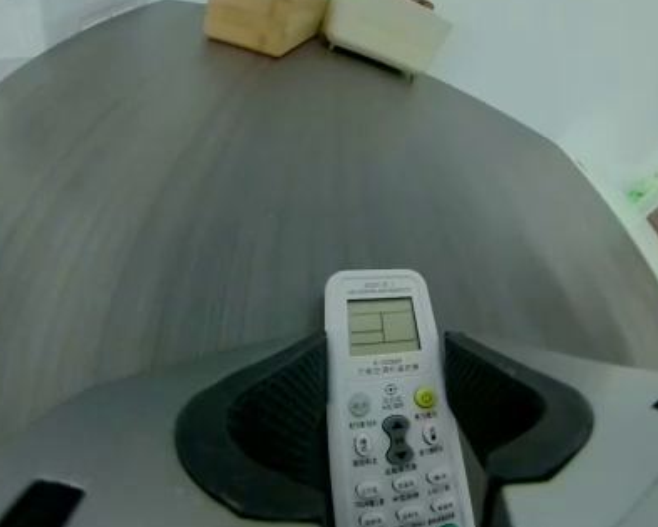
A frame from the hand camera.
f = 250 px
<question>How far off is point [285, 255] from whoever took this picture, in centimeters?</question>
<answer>~13.9 cm.</answer>
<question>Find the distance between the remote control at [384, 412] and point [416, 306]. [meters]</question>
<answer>~0.043 m.</answer>
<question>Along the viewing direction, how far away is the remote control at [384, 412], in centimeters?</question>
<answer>~9.0 cm.</answer>
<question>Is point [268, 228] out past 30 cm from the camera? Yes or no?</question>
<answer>No.</answer>
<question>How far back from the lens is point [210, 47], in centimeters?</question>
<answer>~24.1 cm.</answer>
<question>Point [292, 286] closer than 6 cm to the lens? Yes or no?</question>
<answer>No.</answer>
